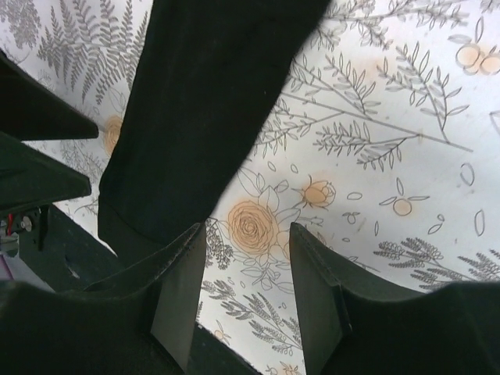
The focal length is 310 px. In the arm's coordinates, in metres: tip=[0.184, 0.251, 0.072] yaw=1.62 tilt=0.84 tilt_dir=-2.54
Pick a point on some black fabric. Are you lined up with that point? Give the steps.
Black fabric: pixel (216, 58)
Spot straight below the gripper: (292, 207)
Gap right in the picture ≈ -0.047 m
Gap up in the picture ≈ 0.091 m
Picture right, in the arm's axes = (cos(yaw), sin(yaw)) = (cos(1.62), sin(1.62)) = (-0.049, 0.999)
Picture up, in the arm's axes = (-sin(yaw), cos(yaw)) = (-0.999, -0.049)
Move = gap right × picture right + gap up × picture up = -0.047 × (-0.049, 0.999) + 0.091 × (-0.999, -0.049) = (-0.089, -0.051) m
Goal = tip + move = (0.184, 0.251) + (-0.089, -0.051) = (0.095, 0.200) m
Length of the move = √((-0.089)² + (-0.051)²) = 0.103 m
Lined up (within 0.02 m)? 0.103 ≥ 0.02, so no
